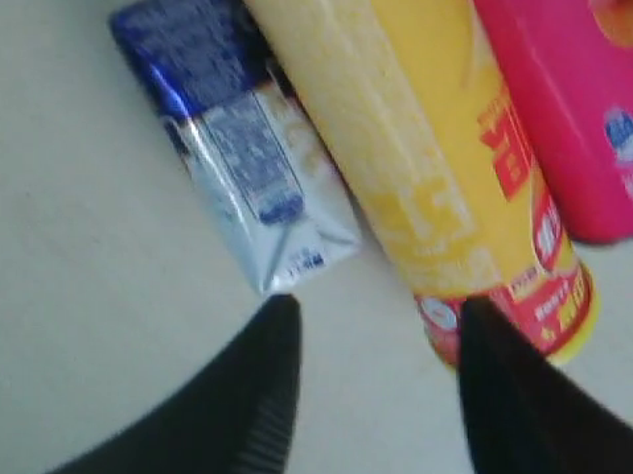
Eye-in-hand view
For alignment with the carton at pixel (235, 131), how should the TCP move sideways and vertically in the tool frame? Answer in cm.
left 4.9; up 0.8
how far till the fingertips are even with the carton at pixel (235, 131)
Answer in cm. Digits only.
10.5
